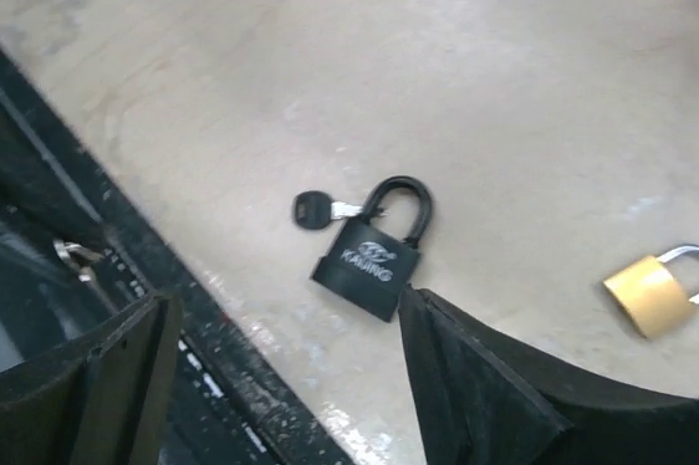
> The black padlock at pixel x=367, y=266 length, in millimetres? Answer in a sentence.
The real-world length of the black padlock at pixel x=367, y=266 comes to approximately 86 millimeters.
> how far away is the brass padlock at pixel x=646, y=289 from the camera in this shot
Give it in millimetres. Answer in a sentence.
The picture puts the brass padlock at pixel x=646, y=289 at a depth of 294 millimeters.
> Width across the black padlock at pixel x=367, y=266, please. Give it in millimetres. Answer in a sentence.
Side to side, the width of the black padlock at pixel x=367, y=266 is about 50 millimeters.
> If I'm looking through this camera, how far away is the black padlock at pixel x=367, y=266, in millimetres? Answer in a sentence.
The black padlock at pixel x=367, y=266 lies at roughly 329 millimeters from the camera.
